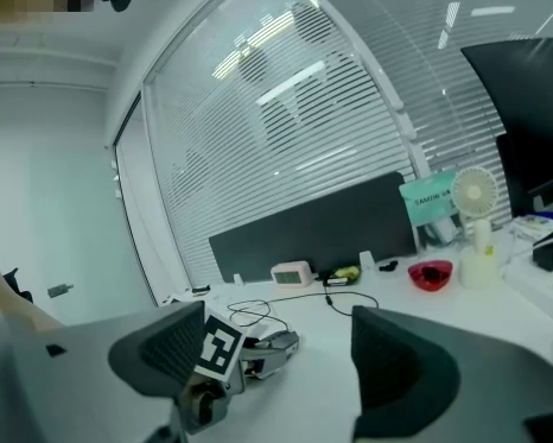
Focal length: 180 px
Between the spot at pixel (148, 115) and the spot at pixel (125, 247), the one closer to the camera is the spot at pixel (148, 115).
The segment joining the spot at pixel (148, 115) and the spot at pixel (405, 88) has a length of 1525 mm.
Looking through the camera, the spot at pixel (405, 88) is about 386 mm away.
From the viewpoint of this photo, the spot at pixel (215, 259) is 898 mm away.
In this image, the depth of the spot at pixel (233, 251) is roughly 749 mm.
